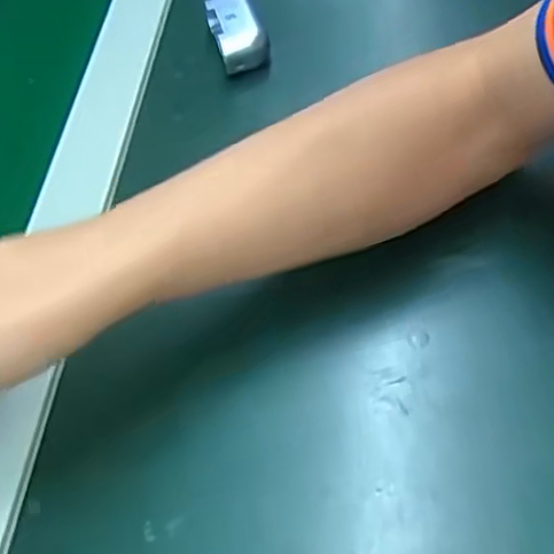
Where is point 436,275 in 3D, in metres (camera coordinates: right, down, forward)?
(0.075, -0.001, 0.347)

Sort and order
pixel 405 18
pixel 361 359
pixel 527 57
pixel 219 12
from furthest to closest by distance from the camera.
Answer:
pixel 405 18, pixel 219 12, pixel 361 359, pixel 527 57

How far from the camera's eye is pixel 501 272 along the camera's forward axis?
34.8cm

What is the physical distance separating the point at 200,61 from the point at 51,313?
0.257m

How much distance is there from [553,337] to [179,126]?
250 millimetres

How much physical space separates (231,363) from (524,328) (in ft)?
0.451

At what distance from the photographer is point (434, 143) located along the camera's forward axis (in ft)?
1.033

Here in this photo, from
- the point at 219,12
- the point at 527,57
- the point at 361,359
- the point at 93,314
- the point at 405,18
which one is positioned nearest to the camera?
the point at 93,314

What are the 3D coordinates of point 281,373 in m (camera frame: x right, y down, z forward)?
(0.002, 0.044, 0.340)

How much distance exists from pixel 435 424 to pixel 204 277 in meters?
0.124

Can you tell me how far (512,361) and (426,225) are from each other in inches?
2.93

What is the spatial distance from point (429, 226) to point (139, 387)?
0.496 feet

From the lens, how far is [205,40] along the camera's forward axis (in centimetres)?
47.8

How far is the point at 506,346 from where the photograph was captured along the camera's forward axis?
1.126ft

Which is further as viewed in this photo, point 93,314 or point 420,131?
point 420,131

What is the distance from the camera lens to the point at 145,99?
1.464 ft

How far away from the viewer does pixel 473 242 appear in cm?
34.8

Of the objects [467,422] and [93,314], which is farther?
[467,422]

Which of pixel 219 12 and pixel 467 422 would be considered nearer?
pixel 467 422

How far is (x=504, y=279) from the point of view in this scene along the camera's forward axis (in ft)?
1.142

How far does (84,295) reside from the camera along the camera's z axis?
272mm

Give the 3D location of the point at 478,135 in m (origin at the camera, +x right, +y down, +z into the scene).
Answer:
(0.088, -0.062, 0.318)

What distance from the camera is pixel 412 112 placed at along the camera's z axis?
306 millimetres
